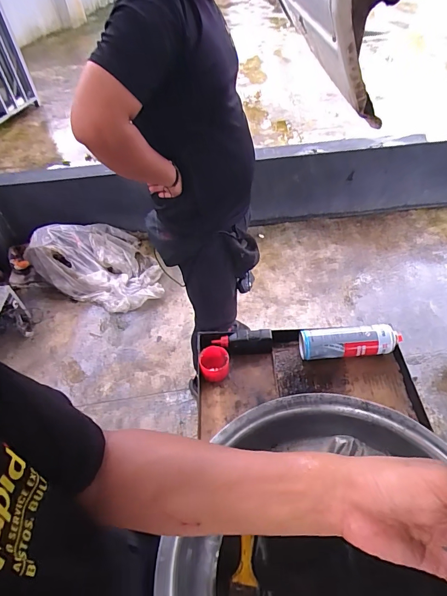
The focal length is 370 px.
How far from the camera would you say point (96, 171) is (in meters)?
1.97

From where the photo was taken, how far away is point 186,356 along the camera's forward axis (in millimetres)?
1776

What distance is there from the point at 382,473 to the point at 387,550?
0.191 feet

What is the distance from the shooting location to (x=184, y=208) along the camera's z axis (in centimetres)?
109.6

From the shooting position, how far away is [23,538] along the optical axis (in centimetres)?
25.5

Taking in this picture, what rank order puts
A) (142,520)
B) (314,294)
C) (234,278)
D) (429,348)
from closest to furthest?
1. (142,520)
2. (234,278)
3. (429,348)
4. (314,294)

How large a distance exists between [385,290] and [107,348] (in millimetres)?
1465

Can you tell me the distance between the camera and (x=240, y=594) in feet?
1.84

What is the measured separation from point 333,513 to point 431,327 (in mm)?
1792

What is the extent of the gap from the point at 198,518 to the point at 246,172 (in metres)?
0.96

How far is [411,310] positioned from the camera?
1862mm

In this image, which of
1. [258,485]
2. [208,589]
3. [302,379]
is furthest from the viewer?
[302,379]

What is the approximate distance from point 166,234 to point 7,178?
1.42 meters

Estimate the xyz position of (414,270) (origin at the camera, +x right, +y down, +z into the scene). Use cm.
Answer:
(105.0, -14.9, 201.7)

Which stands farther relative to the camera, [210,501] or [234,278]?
[234,278]

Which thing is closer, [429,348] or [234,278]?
[234,278]

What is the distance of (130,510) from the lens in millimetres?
348

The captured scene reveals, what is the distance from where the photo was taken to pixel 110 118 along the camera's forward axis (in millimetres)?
713

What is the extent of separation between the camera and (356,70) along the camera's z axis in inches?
12.94

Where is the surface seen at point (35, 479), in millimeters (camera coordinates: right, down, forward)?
(-141, 136, 276)

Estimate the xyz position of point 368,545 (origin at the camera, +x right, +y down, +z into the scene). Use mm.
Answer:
(108, 184, 273)

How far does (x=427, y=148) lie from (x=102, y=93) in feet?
6.43
